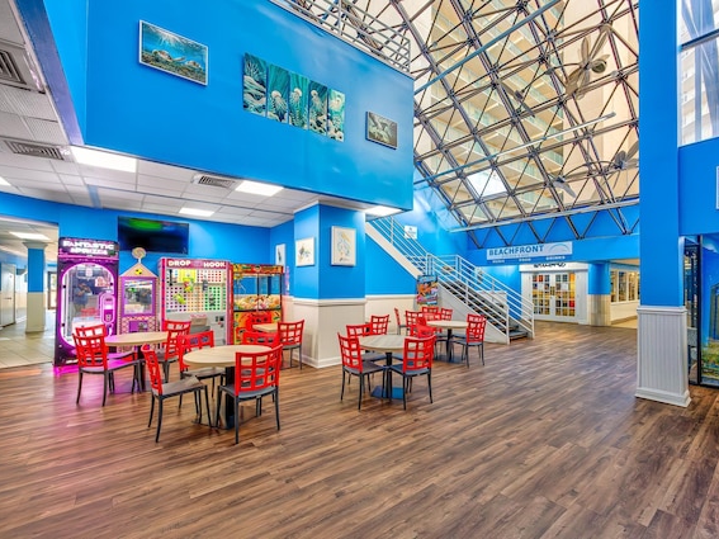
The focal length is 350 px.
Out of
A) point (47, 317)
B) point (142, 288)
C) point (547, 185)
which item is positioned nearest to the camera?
point (142, 288)

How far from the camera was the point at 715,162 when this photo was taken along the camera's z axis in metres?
4.28

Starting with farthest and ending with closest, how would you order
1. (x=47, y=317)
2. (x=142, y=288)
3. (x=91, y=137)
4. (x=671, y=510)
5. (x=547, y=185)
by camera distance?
(x=47, y=317), (x=547, y=185), (x=142, y=288), (x=91, y=137), (x=671, y=510)

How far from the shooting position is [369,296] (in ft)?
31.0

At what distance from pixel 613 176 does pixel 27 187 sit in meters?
14.6

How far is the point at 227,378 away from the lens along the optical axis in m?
3.97

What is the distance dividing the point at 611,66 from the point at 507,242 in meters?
6.48

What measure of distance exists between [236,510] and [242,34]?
581 centimetres

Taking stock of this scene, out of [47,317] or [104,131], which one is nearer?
[104,131]

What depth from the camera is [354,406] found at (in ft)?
14.4

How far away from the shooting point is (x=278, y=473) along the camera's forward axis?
2.84m

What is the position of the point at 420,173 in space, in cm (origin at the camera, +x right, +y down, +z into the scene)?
(249, -390, 1392)

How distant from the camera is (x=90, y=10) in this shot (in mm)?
4078

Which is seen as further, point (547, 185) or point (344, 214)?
point (547, 185)

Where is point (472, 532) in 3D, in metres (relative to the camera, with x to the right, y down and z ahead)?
(0.71, 1.64, 2.14)

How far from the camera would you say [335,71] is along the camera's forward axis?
19.9 feet

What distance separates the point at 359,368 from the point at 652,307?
13.2 feet

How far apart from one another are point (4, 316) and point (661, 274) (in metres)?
17.2

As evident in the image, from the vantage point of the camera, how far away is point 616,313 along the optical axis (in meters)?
13.7

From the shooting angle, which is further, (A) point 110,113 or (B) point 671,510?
(A) point 110,113

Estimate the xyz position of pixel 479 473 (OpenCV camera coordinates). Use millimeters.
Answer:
(994, 1674, 2802)

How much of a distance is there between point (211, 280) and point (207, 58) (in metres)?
3.93

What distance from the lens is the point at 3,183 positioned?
5.62m
